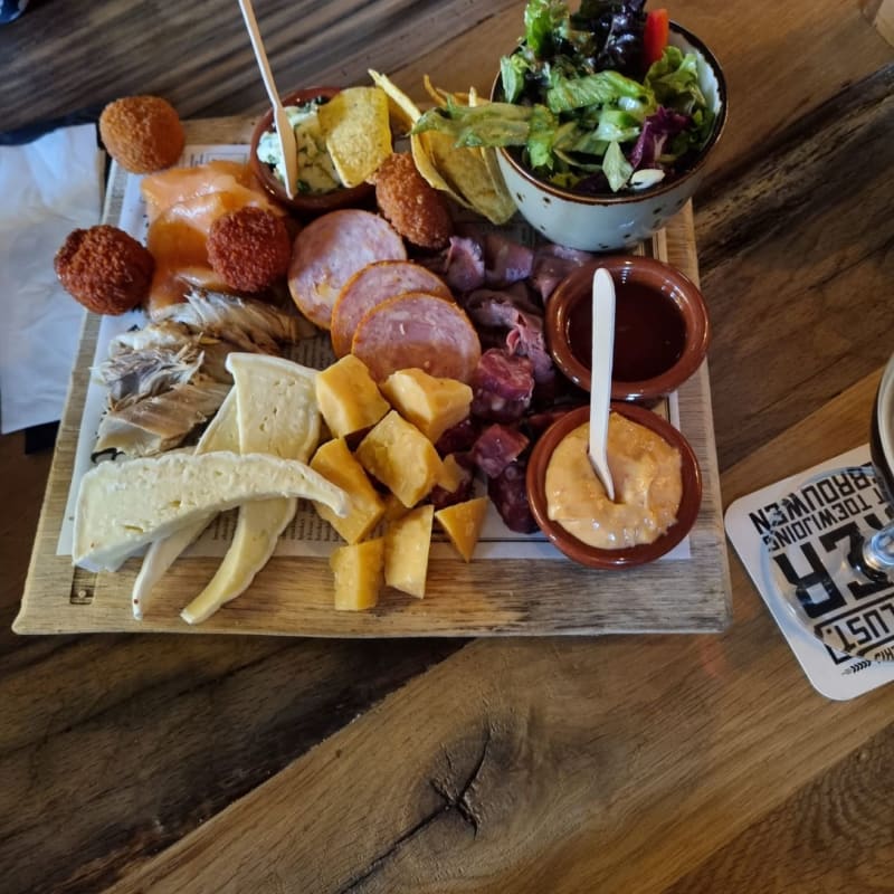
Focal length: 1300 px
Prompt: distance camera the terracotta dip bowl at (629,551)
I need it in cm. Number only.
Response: 57.9

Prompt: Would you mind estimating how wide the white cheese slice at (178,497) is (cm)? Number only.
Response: 3.2

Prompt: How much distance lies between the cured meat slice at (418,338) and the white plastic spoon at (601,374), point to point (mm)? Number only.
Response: 100

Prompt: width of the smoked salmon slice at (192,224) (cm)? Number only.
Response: 7.1

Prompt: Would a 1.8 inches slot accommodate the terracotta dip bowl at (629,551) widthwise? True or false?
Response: false

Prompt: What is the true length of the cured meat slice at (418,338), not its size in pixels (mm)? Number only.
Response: 60

